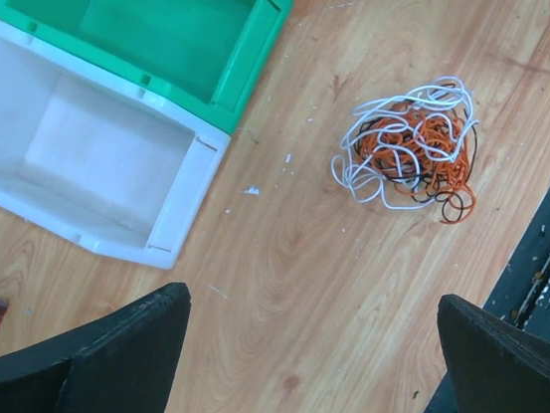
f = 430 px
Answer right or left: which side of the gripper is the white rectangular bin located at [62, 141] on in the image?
Left.
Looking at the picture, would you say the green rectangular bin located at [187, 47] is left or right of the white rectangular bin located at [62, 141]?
Right.
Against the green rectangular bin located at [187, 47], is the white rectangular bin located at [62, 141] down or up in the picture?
Down.
